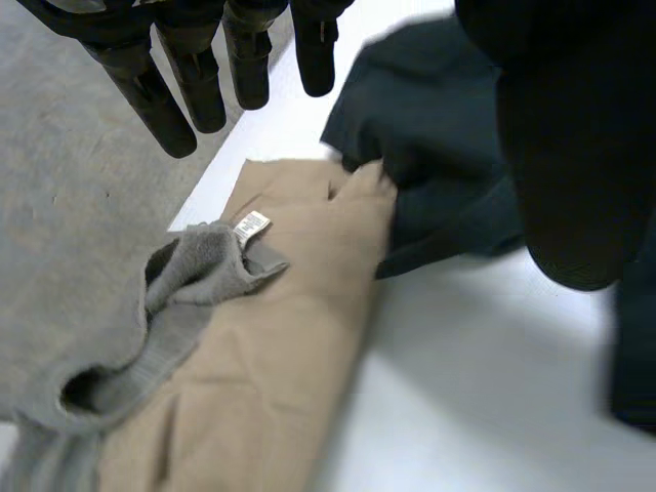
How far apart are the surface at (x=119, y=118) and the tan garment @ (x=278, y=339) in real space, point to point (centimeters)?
They're about 46.1cm apart.
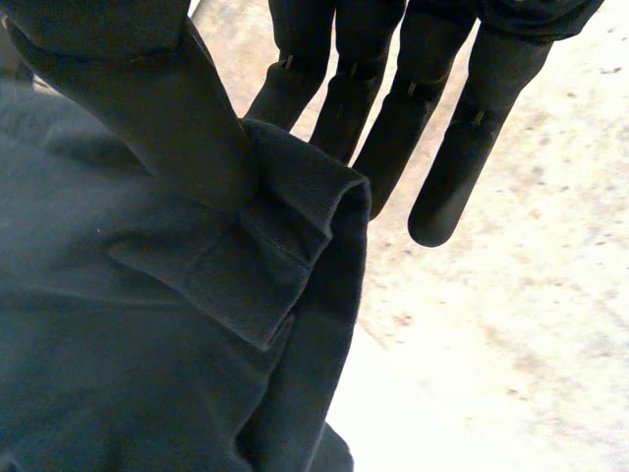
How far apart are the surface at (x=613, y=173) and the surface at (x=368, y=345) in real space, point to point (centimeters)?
They're about 46.9cm apart.
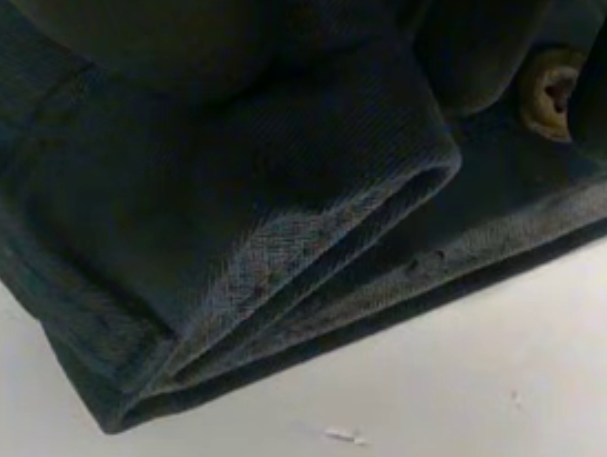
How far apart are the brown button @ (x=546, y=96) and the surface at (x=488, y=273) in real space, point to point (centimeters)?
They're about 3.6cm apart.
